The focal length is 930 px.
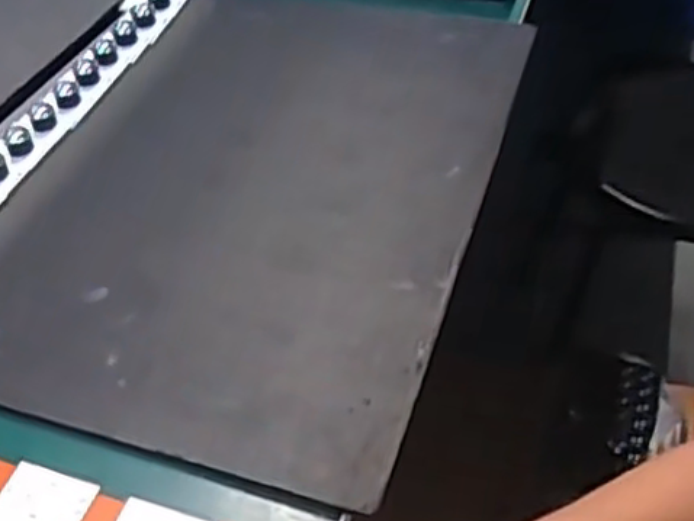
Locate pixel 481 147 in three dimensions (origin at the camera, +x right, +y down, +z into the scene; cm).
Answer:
(9.5, -8.1, 66.7)

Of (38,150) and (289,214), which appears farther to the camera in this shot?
(38,150)

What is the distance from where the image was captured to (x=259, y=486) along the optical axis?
0.472 m

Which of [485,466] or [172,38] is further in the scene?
[485,466]

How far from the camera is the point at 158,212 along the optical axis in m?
0.611

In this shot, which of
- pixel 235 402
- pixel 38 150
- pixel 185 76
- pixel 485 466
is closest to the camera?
pixel 235 402

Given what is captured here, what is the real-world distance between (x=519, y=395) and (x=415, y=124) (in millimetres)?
486

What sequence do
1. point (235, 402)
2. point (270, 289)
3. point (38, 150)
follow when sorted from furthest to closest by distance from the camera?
point (38, 150) > point (270, 289) > point (235, 402)

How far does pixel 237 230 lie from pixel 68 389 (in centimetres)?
15.0

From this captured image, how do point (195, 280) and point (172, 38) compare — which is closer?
point (195, 280)

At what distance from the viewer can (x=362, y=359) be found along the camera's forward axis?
1.725 feet

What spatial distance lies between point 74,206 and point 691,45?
185.6 centimetres

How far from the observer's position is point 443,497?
101.0cm

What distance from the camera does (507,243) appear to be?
1952mm

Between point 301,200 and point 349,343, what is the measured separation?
128 millimetres

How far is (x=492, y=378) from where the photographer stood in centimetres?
108.8

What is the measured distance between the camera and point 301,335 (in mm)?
536

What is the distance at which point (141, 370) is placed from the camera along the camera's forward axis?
0.518m

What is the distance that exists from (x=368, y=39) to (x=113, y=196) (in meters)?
0.284

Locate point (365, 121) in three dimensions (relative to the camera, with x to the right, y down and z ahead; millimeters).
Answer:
(13, -104, 691)

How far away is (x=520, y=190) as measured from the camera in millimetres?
1867

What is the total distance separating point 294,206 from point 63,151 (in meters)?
0.180

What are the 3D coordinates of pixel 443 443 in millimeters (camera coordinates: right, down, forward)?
(103, 197, 1041)
